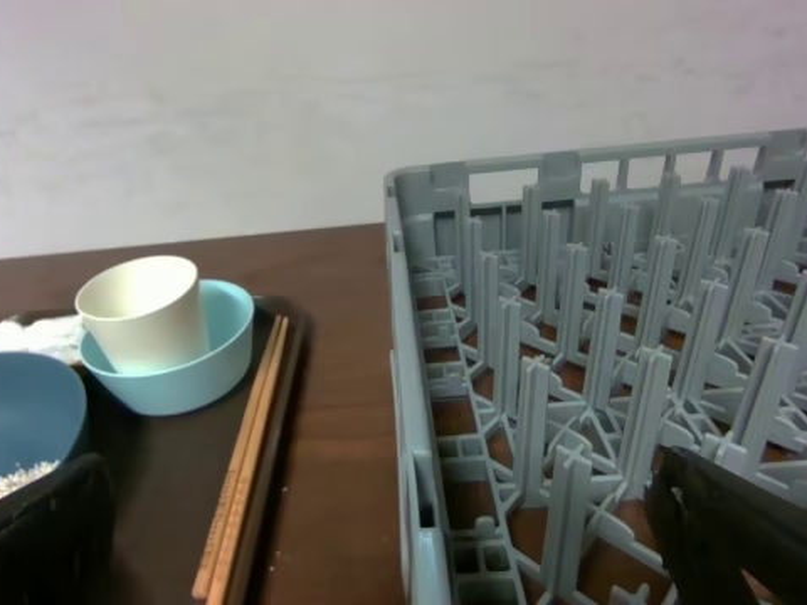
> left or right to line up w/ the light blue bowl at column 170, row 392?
left
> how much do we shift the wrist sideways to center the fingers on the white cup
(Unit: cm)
left 14.6 cm
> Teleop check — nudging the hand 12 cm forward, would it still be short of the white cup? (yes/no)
yes
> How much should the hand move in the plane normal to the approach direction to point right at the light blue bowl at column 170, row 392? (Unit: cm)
left 13.0 cm, then down 12.5 cm
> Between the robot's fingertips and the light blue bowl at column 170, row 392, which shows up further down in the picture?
the robot's fingertips
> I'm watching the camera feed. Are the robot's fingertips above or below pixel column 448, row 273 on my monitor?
below
